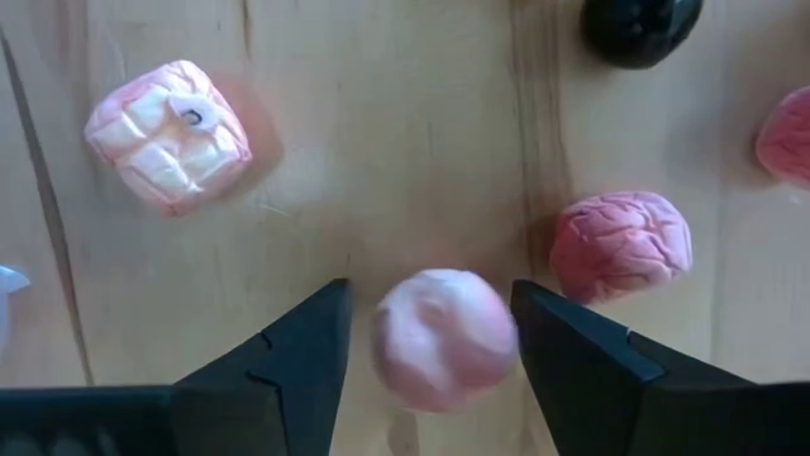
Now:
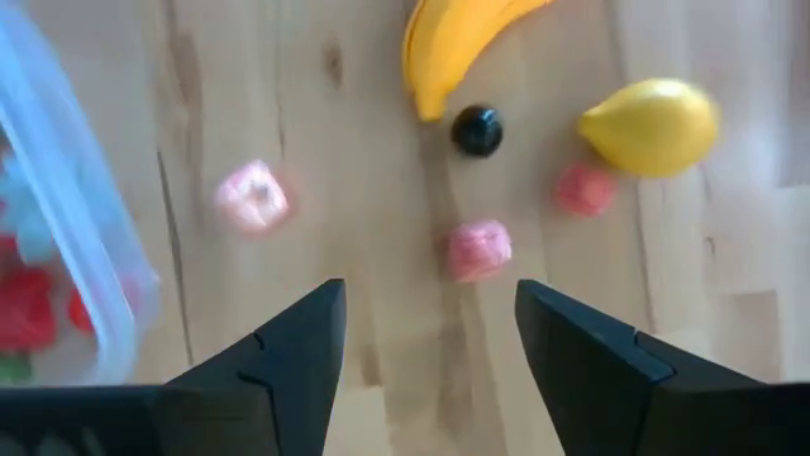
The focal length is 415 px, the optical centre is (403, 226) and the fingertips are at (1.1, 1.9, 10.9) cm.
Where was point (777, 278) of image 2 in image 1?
out of view
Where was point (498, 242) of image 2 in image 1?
[670, 238]
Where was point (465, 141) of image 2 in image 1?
[610, 30]
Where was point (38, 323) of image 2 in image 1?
out of view
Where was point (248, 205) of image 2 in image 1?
[158, 149]
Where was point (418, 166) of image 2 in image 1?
[506, 80]
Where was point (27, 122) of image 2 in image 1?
out of view
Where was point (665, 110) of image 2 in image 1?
out of view
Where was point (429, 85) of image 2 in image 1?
out of view
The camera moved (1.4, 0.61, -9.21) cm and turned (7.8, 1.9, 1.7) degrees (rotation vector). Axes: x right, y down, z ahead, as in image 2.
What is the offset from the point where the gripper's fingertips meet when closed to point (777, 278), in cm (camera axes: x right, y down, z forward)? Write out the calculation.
Same point in image 1: out of view, so can't triangulate
Depth ≈ 22.2 cm
Right of the camera ≈ 20.3 cm
Down from the camera ≈ 2.8 cm
From the fingertips = (right, down, depth) - fingertips = (20.3, 2.8, 22.2) - (1.1, 1.9, 10.9) = (19.2, 0.9, 11.3) cm
Is that point where the fingertips would close? no
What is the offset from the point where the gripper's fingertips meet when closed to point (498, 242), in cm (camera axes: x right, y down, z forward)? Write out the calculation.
Same point in image 1: (670, 238)
Lens distortion: small
Corrected for the turn = (670, 238) rotated by (-7.8, -1.9, -1.7) degrees = (655, 287)
Disparity in x = 655 - 498 = 157 px
Pixels from centre = 655 - 403 = 252 px
Depth = (focal length · move right - pixels from centre · move ahead) / disparity = (415 · 1.4 - 252 · (-9.21)) / 157 = (581 - (-2320.92)) / 157 = 2901.92 / 157 = 18.5 cm
Right of the camera = (x - centre x) · depth / focal length = (498 - 403) · 18.5 / 415 = 4.2 cm
Down from the camera = (y - centre y) · depth / focal length = (242 - 226) · 18.5 / 415 = 0.7 cm
From the fingertips = (right, down, depth) - fingertips = (4.2, 0.7, 18.5) - (1.1, 1.9, 10.9) = (3.1, -1.2, 7.6) cm
Is that point where the fingertips would close? no
